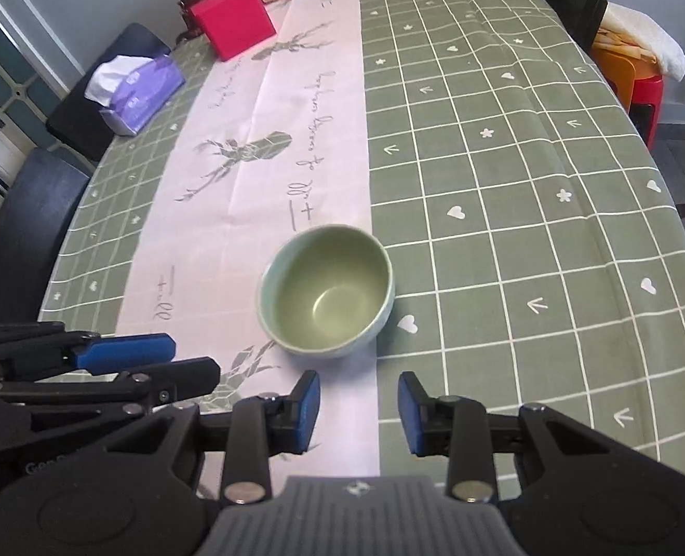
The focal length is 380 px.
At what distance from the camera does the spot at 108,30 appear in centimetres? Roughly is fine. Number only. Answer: 85
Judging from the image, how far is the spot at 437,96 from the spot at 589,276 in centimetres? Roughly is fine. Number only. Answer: 26
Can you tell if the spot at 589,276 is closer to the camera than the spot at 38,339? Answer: No
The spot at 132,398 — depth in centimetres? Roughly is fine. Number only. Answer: 12
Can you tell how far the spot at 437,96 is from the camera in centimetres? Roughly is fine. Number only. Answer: 40
